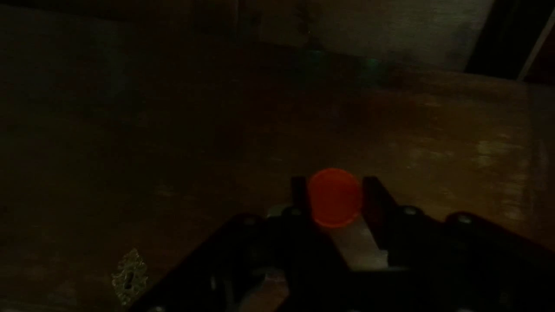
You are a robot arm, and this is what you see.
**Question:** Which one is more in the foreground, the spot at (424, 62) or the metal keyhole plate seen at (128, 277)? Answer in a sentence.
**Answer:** Out of the spot at (424, 62) and the metal keyhole plate seen at (128, 277), closest to the camera is the metal keyhole plate seen at (128, 277).

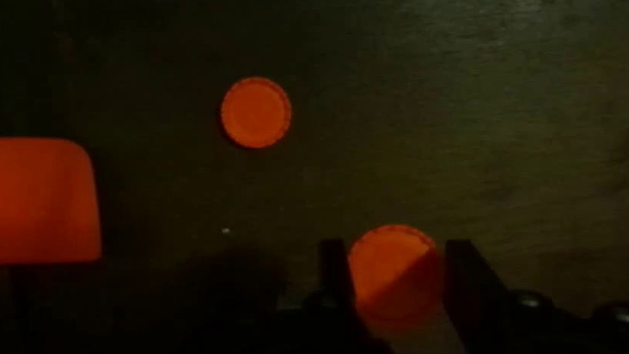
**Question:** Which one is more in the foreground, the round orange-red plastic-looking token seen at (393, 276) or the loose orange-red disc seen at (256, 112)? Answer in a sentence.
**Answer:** Out of the round orange-red plastic-looking token seen at (393, 276) and the loose orange-red disc seen at (256, 112), closest to the camera is the round orange-red plastic-looking token.

